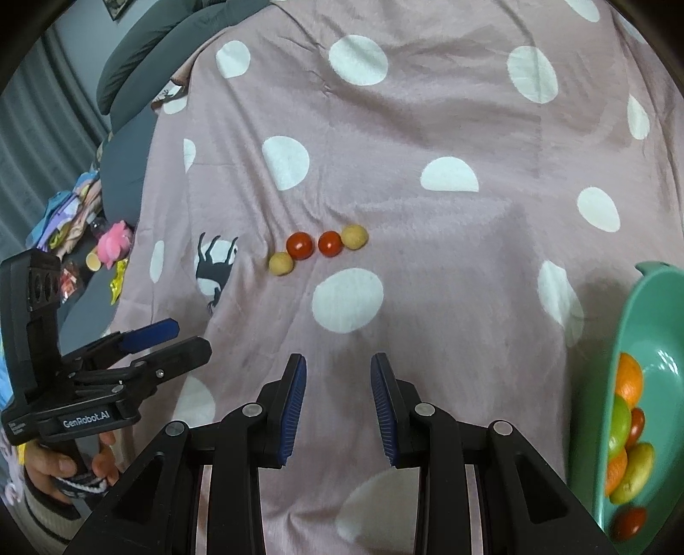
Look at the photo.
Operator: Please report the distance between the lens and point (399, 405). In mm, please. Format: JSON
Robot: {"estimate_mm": 82}
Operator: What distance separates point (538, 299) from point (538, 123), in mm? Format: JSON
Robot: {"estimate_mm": 219}
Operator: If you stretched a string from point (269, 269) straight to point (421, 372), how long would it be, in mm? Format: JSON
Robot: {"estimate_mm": 193}
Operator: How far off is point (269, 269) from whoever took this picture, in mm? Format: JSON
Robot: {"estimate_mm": 284}
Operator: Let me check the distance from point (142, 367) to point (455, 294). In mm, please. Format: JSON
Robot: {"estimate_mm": 223}
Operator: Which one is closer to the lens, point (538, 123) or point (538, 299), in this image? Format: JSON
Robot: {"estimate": "point (538, 299)"}
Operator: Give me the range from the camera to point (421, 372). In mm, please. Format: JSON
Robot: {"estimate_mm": 174}
